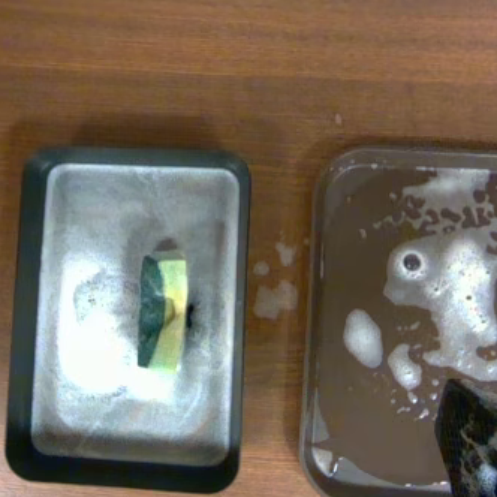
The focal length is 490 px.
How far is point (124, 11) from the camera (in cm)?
44.8
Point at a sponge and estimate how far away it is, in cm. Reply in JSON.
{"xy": [162, 321], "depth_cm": 37.9}
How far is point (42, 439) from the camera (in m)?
0.419
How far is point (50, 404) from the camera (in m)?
0.421
